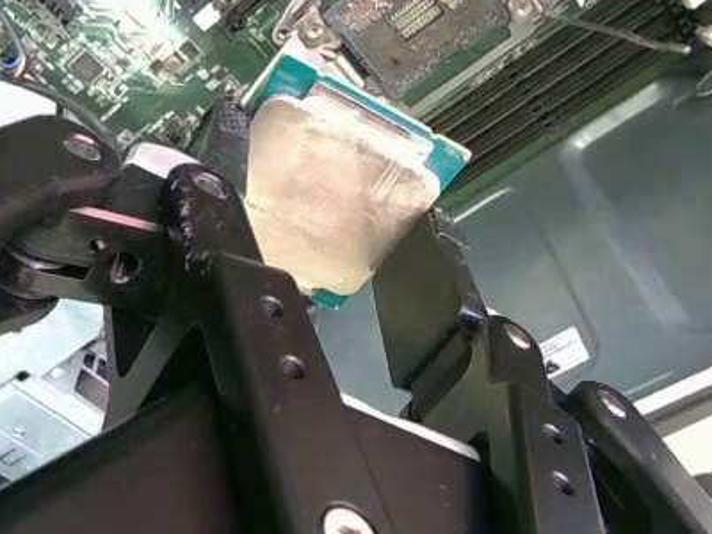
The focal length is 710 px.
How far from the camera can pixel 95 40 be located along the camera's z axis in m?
0.284

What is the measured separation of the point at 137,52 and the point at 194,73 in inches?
1.01

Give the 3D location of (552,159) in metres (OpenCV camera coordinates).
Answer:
(0.088, -0.049, 0.328)

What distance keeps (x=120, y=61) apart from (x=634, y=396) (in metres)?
0.233

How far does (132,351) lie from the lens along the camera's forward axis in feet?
0.345

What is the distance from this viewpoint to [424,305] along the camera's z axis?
0.140 m

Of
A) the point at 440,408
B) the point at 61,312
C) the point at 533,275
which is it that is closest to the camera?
the point at 440,408

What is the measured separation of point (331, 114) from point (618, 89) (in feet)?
0.723

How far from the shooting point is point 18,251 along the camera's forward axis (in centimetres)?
9.4

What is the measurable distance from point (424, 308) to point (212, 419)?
0.233 ft

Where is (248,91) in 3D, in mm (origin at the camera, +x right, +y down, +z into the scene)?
(-47, -77, 304)

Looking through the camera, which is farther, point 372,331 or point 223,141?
point 372,331

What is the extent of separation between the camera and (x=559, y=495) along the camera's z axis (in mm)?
87

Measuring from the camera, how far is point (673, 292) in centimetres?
24.8

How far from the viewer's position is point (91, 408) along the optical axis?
0.311m

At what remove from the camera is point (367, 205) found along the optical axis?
0.150 metres

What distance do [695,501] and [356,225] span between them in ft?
0.261

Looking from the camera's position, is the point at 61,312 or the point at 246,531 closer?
the point at 246,531

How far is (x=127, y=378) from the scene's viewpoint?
0.330ft

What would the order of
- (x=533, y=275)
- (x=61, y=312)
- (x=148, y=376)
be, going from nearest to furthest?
(x=148, y=376), (x=61, y=312), (x=533, y=275)

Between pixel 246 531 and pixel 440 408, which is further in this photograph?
pixel 440 408

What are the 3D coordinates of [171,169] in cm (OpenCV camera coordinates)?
(-3.0, -1.6, 11.3)

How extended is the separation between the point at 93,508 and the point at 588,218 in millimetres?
264
